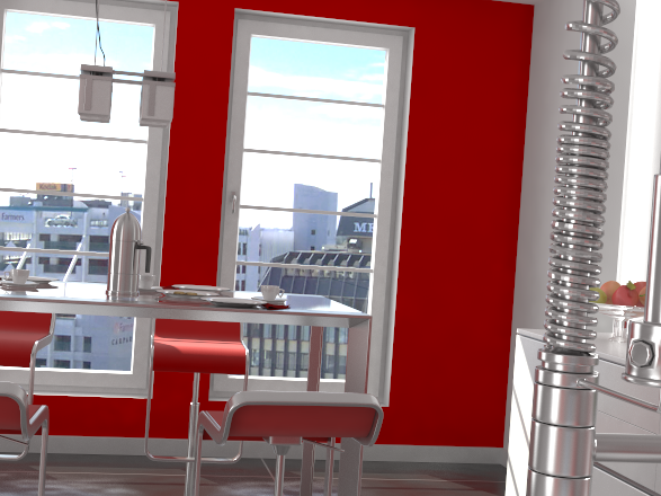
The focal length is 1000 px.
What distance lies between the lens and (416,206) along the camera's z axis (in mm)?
5553

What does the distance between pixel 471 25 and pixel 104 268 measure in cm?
243

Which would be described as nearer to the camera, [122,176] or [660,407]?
[660,407]

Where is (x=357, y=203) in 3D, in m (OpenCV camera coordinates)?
(0.15, -0.25, 5.61)

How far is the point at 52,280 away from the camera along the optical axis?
355 cm

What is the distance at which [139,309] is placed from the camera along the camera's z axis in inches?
118

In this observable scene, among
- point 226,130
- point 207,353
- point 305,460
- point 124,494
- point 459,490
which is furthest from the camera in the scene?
point 226,130

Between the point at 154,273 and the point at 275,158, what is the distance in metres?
0.91

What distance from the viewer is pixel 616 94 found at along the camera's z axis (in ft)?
15.6

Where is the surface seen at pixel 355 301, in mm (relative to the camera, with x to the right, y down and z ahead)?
(138, 301, 5627)

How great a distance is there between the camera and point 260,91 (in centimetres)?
547

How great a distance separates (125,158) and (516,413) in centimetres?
245

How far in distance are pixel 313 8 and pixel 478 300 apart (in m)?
1.85

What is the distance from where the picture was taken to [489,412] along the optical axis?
18.6ft

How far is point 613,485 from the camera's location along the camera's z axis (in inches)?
139

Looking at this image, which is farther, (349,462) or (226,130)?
(226,130)

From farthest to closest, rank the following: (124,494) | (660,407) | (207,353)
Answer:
(124,494) > (207,353) > (660,407)

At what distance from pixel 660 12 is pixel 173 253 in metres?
2.69

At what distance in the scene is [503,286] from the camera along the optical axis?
18.6 ft

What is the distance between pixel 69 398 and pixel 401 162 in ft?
7.24

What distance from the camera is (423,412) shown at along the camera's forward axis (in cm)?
560

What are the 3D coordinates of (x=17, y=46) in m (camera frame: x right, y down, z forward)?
(-1.64, -1.06, 5.20)

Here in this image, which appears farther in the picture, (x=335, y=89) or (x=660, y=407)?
(x=335, y=89)
